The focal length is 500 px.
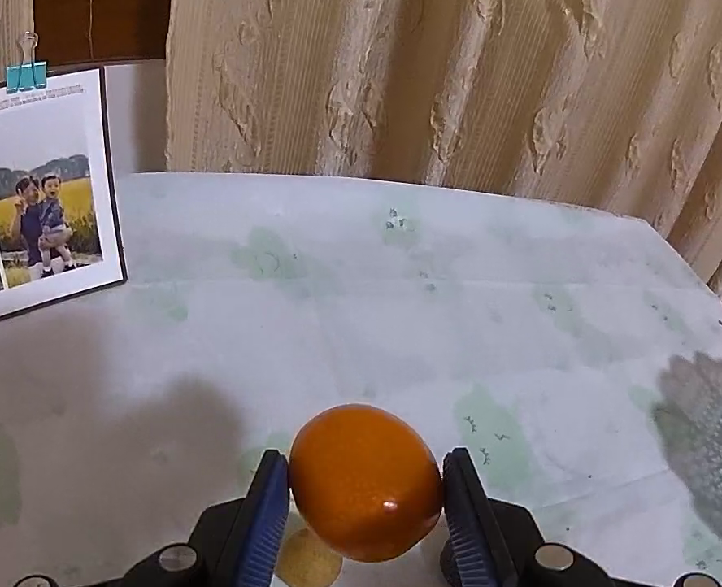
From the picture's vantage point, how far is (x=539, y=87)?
62.1cm

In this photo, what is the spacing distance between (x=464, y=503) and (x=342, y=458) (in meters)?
0.03

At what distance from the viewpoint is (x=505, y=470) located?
0.832 ft

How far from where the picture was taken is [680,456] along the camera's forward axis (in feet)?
0.92

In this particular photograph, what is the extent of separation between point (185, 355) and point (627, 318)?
0.36 metres

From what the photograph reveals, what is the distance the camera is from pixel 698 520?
9.44 inches

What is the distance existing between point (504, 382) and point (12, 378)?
0.30 meters

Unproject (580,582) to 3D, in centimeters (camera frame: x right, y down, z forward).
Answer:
(3.4, 4.4, 6.2)

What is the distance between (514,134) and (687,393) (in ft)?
1.51

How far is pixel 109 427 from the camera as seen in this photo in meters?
0.23

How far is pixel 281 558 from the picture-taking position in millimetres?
181

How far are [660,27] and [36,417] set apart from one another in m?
0.91

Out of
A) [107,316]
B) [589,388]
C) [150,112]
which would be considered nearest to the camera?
[107,316]

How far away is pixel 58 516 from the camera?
7.15 inches

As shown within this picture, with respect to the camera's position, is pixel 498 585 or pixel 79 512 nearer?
pixel 498 585

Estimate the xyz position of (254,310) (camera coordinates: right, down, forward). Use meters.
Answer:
(-0.068, 0.011, 0.313)

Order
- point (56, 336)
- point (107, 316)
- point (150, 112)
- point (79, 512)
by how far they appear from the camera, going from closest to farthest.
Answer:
point (79, 512), point (56, 336), point (107, 316), point (150, 112)

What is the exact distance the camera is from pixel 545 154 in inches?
25.98

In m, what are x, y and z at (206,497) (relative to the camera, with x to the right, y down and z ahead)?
(-0.072, 0.093, 0.209)

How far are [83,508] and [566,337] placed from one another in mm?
335

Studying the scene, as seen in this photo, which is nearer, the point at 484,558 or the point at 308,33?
the point at 484,558

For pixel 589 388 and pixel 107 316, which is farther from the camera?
pixel 589 388

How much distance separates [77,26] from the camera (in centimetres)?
49.8
